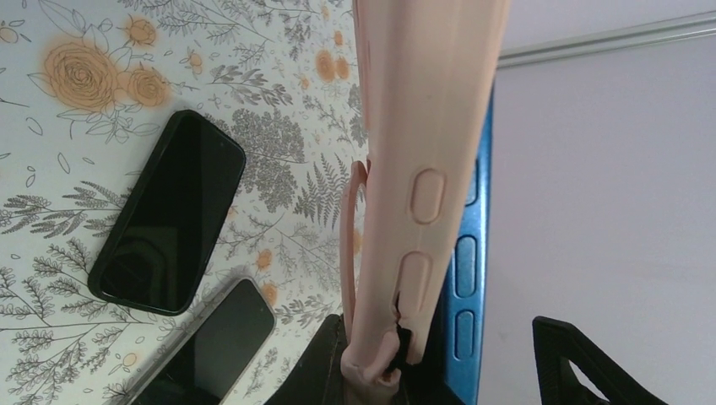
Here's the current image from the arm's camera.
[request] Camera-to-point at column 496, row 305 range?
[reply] Approx. 759 millimeters
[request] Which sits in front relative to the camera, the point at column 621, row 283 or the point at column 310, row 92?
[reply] The point at column 310, row 92
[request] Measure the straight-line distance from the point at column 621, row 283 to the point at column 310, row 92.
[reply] Approx. 642 millimeters
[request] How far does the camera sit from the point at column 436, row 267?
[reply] Approx. 53 millimeters
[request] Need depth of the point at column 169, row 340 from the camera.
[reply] Approx. 284 millimeters
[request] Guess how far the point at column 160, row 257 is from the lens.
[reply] Approx. 268 millimeters
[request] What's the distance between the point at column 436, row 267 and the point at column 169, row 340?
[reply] Approx. 298 millimeters
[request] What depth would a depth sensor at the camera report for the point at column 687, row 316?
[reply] Approx. 609 millimeters
